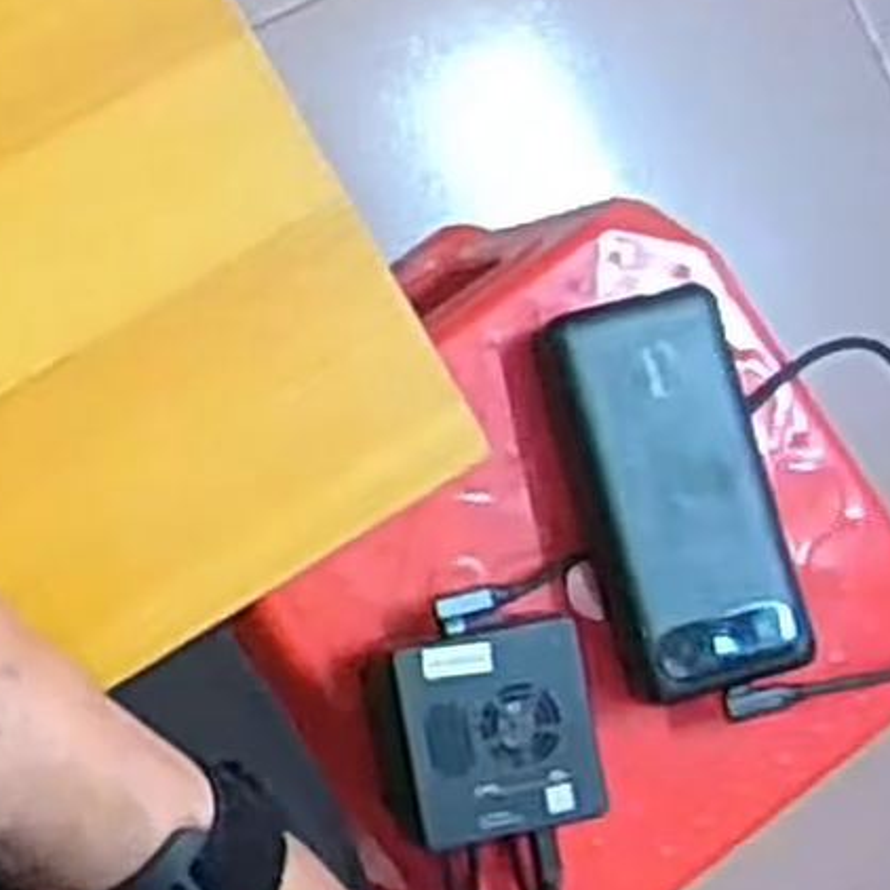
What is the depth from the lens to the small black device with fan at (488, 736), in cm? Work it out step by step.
Edges: (381, 757), (594, 715)
Actual span across the view: about 8.3 cm
Span in the image = sqrt((594 - 381)^2 + (757 - 715)^2) = 217 px
Focal length: about 1670 px
Distance from the camera = focal length * actual span / span in the image = 1670 * 8.3 / 217 = 63.9 cm
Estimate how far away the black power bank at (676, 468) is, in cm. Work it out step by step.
Edges: (618, 302), (726, 692)
Actual span across the view: about 16.0 cm
Span in the image = sqrt((726 - 618)^2 + (692 - 302)^2) = 405 px
Distance from the camera = focal length * actual span / span in the image = 1670 * 16.0 / 405 = 66.0 cm
